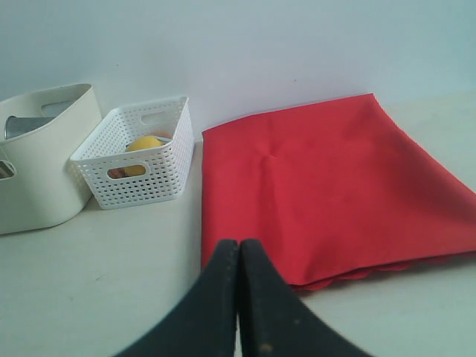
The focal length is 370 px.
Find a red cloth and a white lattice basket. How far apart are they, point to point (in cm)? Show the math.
Red cloth: pixel (343, 198), depth: about 45.4 cm
White lattice basket: pixel (166, 163), depth: about 50.6 cm
Offset across the image: about 23.3 cm
Depth offset = 50.6 - 45.4 = 5.2 cm
Total distance = sqrt(offset across the image^2 + depth offset^2) = sqrt(23.3^2 + 5.2^2) = 23.9 cm
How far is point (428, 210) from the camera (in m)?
0.397
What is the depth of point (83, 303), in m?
0.381
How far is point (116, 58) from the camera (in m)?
0.643
